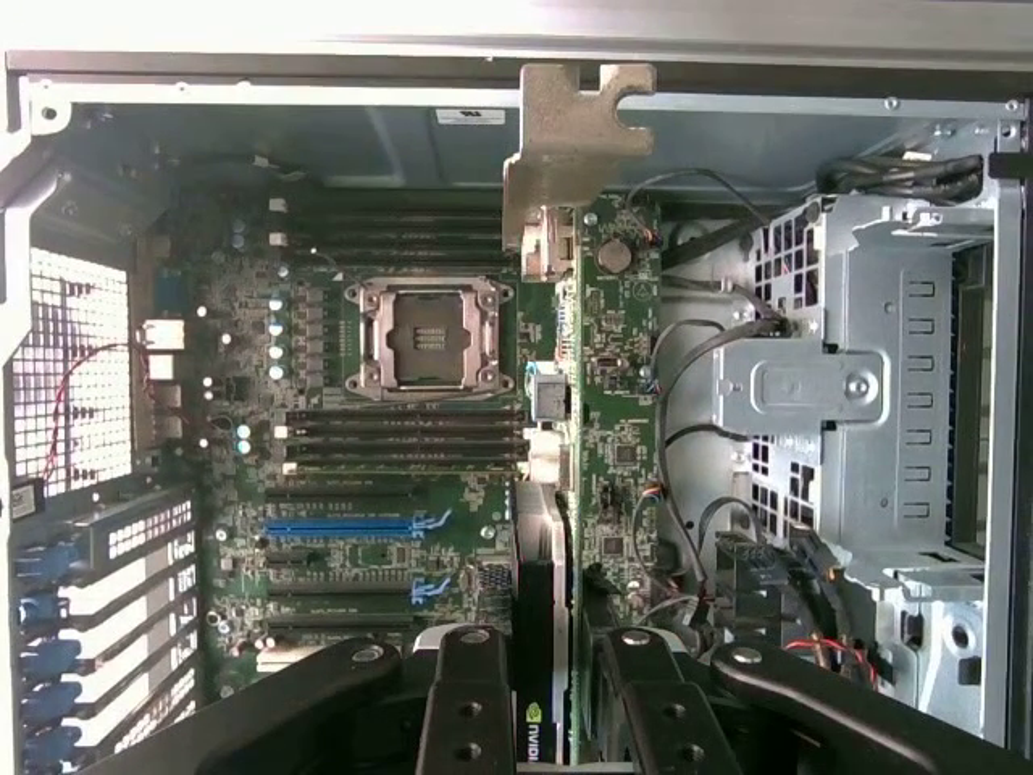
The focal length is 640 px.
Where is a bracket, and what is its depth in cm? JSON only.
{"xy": [777, 386], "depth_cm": 32.0}
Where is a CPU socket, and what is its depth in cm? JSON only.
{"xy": [428, 343], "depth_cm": 38.9}
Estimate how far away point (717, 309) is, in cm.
41.2
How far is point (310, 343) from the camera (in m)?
0.385
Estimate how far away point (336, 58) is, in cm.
23.7
